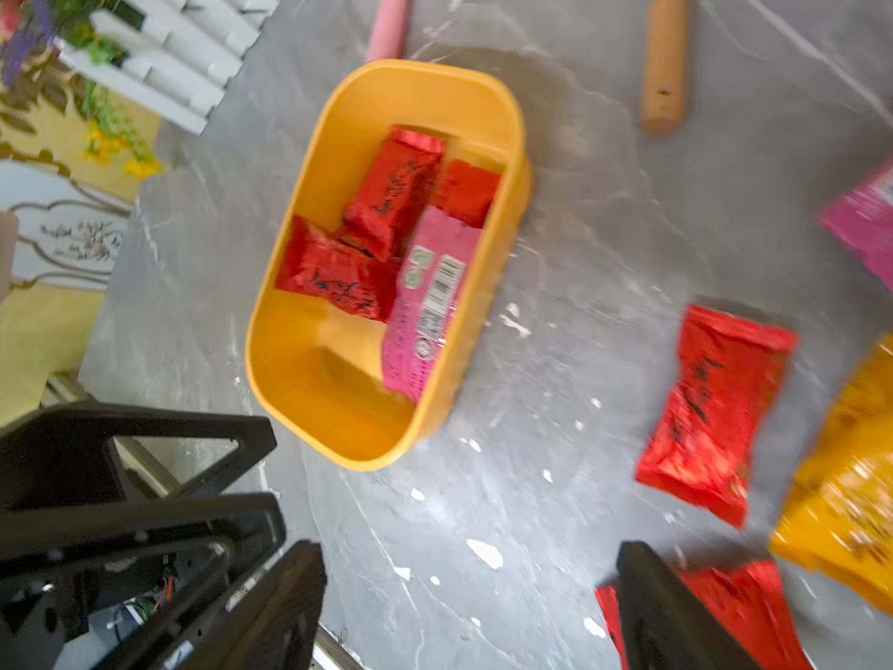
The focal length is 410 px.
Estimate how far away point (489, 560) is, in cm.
28.1
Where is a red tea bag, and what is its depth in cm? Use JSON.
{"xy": [382, 214], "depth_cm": 30.7}
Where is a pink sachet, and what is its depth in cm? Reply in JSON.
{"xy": [443, 245], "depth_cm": 26.4}
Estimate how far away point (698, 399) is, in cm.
21.4
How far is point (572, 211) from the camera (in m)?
0.283
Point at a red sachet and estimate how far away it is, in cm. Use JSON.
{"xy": [733, 352], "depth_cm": 21.6}
